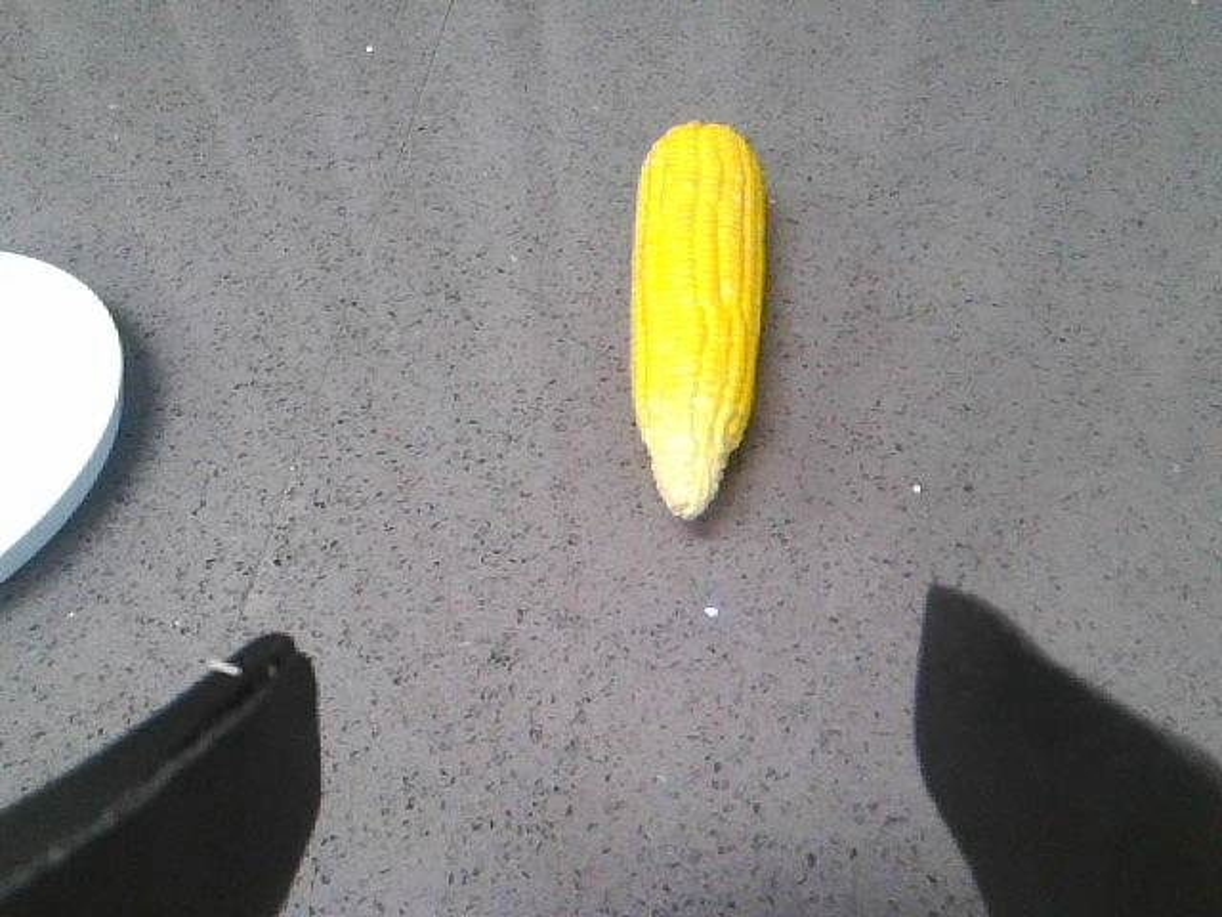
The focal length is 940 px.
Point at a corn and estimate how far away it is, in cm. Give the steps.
Pixel: (701, 201)
Edge pixels: (633, 318), (759, 324)
Span in the image = √((759 - 633)² + (324 - 318)²) = 126 px
Actual span ≈ 4.4 cm
Distance = focal length · actual span / span in the image = 940 · 4.4 / 126 = 32.8 cm
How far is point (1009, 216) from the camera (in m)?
0.415
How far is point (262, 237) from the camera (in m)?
0.415
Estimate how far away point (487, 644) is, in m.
0.292
